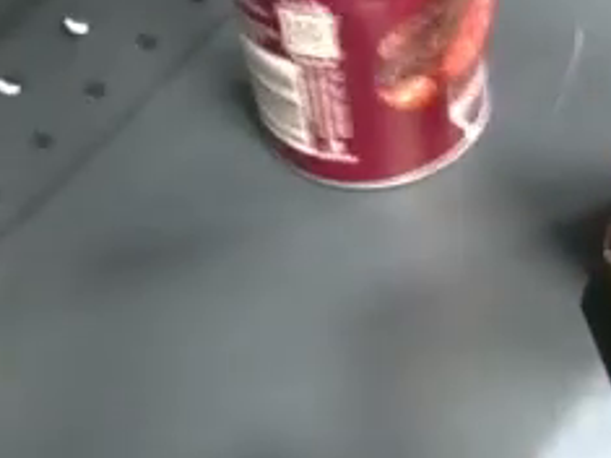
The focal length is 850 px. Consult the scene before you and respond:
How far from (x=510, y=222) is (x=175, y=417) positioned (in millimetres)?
103

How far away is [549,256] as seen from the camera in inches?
9.05

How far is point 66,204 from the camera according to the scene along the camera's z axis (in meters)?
0.264

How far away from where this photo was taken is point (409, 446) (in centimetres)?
20.1

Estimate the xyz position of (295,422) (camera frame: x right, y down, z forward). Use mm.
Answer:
(-3, 48, 208)

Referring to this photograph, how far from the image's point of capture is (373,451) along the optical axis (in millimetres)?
201

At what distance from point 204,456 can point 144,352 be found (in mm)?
36

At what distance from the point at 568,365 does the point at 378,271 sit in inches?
2.09

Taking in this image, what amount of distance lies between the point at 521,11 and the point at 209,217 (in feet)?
0.401

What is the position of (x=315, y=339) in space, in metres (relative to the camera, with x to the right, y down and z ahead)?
(0.002, 0.029, 0.222)

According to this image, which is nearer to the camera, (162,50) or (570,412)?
(570,412)

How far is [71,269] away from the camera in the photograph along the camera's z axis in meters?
0.247

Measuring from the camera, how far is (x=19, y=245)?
10.05 inches

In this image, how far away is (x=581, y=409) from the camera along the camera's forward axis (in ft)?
0.666

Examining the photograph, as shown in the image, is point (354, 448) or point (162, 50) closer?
point (354, 448)

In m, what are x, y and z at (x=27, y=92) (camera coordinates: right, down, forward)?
(-0.081, -0.040, 0.244)

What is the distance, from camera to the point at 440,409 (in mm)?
206

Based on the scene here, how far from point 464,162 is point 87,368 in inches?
4.77

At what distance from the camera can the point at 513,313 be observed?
0.220 meters
